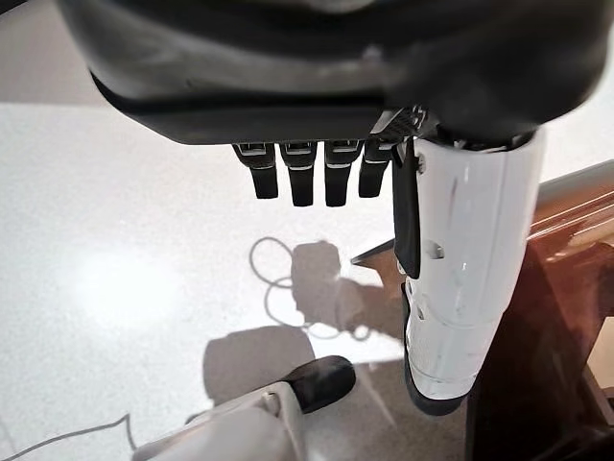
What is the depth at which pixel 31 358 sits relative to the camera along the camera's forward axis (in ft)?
1.586

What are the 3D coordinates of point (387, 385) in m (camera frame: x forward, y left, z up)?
(0.480, -0.110, -0.248)

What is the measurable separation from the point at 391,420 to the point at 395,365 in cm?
7.6

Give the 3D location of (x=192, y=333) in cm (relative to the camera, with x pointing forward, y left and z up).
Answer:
(49.8, 19.8, -17.4)

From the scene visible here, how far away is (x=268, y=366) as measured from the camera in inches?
19.05

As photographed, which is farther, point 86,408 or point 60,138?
point 60,138

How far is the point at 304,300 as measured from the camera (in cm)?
52.2

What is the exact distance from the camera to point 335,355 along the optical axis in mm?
477

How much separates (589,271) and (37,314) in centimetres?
94.8

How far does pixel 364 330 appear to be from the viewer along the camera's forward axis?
19.99 inches

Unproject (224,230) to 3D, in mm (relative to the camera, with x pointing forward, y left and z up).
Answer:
(564, 167, -9)

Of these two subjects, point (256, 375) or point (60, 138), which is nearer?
point (256, 375)

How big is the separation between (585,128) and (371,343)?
0.689m

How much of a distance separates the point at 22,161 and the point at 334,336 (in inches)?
26.90

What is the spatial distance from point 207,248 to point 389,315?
13.13 inches

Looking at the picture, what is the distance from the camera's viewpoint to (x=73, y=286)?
0.524 meters

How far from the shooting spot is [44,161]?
606 millimetres

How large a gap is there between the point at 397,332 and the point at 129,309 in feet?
1.445

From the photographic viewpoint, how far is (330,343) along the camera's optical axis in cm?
49.9

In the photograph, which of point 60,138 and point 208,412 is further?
point 60,138

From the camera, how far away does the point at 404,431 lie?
0.460 meters
